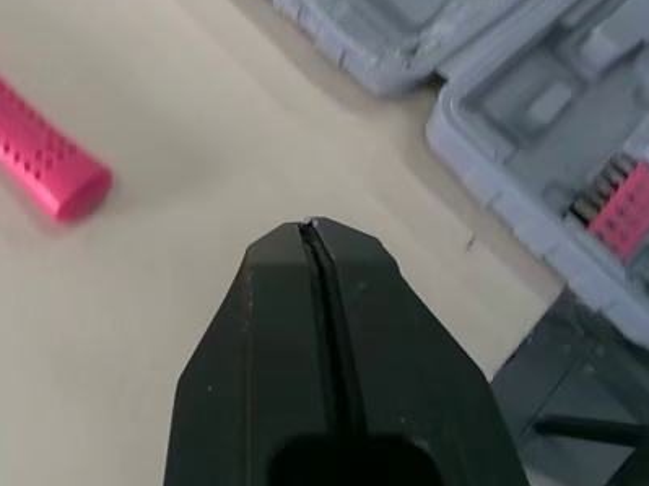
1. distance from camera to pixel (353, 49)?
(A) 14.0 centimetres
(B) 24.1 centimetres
(B)
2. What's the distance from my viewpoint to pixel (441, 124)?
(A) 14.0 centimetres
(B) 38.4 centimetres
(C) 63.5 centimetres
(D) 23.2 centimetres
(D)
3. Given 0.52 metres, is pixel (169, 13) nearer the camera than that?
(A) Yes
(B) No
(A)
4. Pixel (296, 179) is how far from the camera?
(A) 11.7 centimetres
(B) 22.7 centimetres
(B)
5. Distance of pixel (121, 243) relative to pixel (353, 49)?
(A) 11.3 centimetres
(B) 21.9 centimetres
(A)
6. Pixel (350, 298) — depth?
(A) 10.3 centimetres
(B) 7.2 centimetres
(B)
